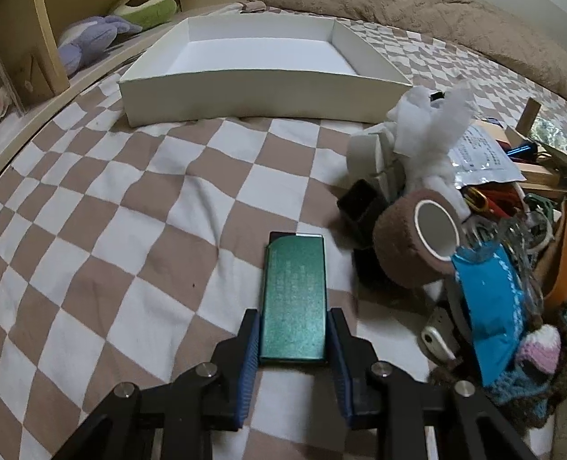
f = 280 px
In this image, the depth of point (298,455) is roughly 3.3 inches.
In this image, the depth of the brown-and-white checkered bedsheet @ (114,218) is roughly 6.0 inches.
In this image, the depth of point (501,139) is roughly 7.7 inches.
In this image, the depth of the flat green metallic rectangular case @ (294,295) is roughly 4.7 inches.
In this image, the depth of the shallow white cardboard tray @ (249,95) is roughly 8.3 inches.
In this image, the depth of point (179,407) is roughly 2.3 inches.
